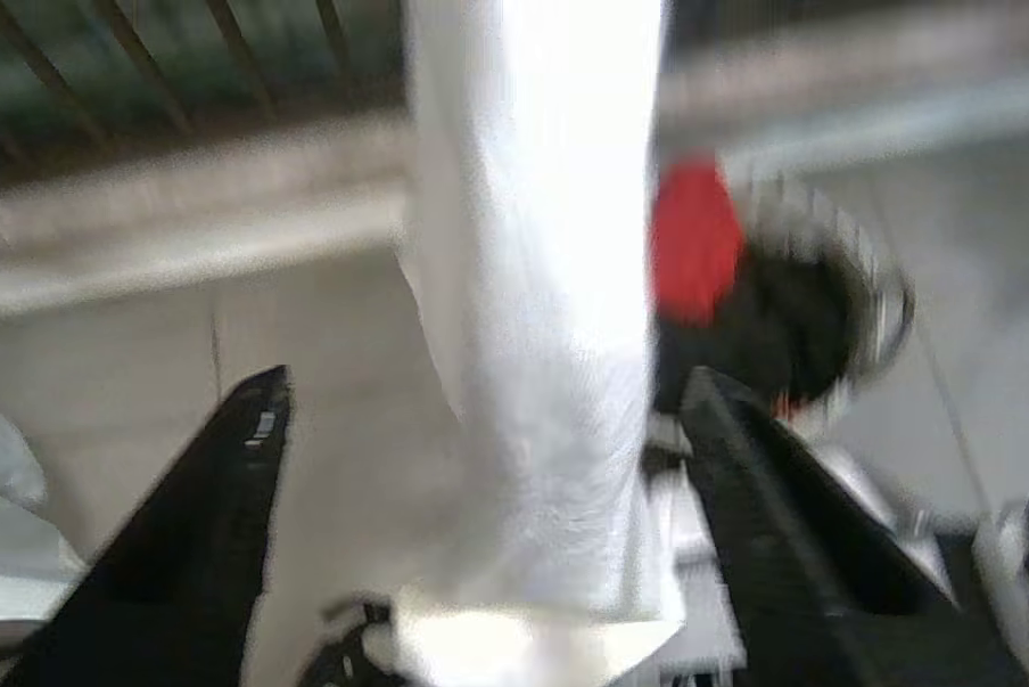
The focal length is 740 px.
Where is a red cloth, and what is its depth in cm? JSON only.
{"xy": [693, 214], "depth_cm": 88.8}
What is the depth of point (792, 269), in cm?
91.3
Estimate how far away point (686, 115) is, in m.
1.060
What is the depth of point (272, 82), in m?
1.073
